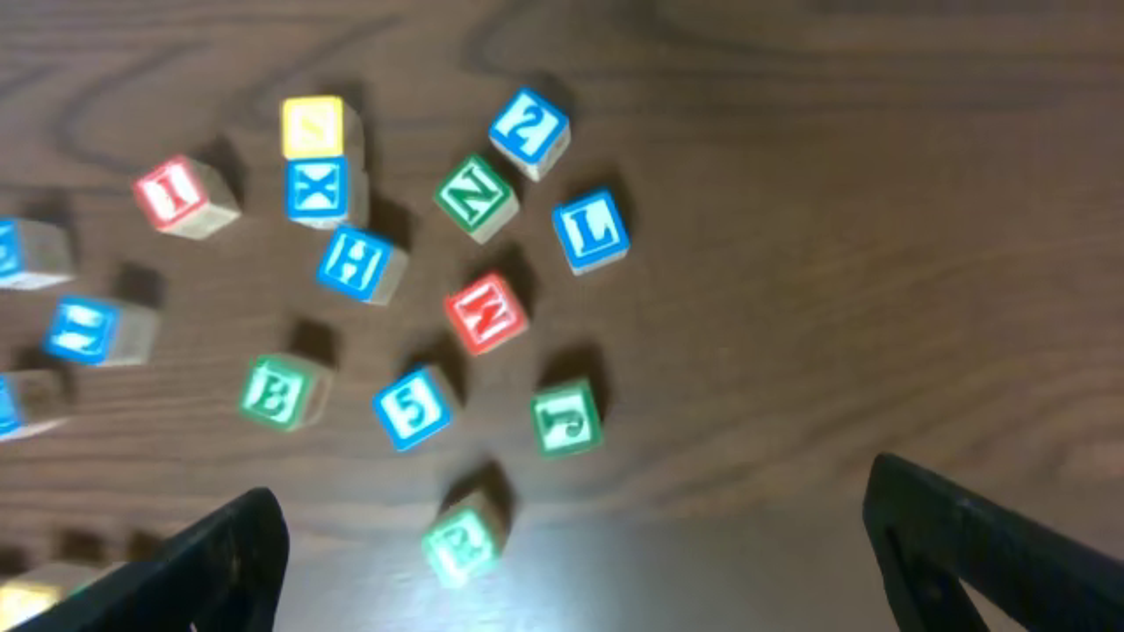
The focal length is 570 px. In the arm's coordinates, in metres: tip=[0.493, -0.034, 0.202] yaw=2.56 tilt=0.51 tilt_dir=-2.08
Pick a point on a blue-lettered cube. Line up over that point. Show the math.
Blue-lettered cube: at (360, 271)
Where the gripper would land: (572, 416)
Offset right in the picture ≈ -0.104 m
Offset up in the picture ≈ 0.071 m
Picture right, in the arm's axes = (cos(yaw), sin(yaw)) = (cos(2.56), sin(2.56)) = (-0.836, 0.549)
Picture up, in the arm's axes = (-sin(yaw), cos(yaw)) = (-0.549, -0.836)
Move = offset right * picture right + offset up * picture up = -0.104 * (-0.836, 0.549) + 0.071 * (-0.549, -0.836) = (0.048, -0.116) m
Goal = tip + move = (0.493, -0.034) + (0.048, -0.116) = (0.541, -0.150) m
Distance to move = sqrt(0.048^2 + (-0.116)^2) = 0.126 m
Lined up to begin with (within 0.02 m)? 0.126 >= 0.02, so no
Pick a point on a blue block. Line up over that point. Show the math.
Blue block: at (88, 318)
Where the gripper would land: (572, 416)
Offset right in the picture ≈ -0.245 m
Offset up in the picture ≈ 0.046 m
Picture right, in the arm's axes = (cos(yaw), sin(yaw)) = (cos(2.56), sin(2.56)) = (-0.836, 0.549)
Picture up, in the arm's axes = (-sin(yaw), cos(yaw)) = (-0.549, -0.836)
Move = offset right * picture right + offset up * picture up = -0.245 * (-0.836, 0.549) + 0.046 * (-0.549, -0.836) = (0.180, -0.173) m
Goal = tip + move = (0.493, -0.034) + (0.180, -0.173) = (0.673, -0.207) m
Distance to move = sqrt(0.180^2 + (-0.173)^2) = 0.250 m
Lined up to begin with (within 0.02 m)? 0.250 >= 0.02, so no
